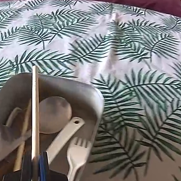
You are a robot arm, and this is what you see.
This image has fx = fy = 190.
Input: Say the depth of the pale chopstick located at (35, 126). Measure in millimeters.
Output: 130
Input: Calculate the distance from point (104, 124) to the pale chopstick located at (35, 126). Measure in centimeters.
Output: 13.1
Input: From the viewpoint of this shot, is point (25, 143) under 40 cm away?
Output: Yes
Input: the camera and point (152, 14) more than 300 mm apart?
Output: Yes
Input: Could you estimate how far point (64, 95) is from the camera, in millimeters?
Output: 235
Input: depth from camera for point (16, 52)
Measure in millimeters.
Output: 344
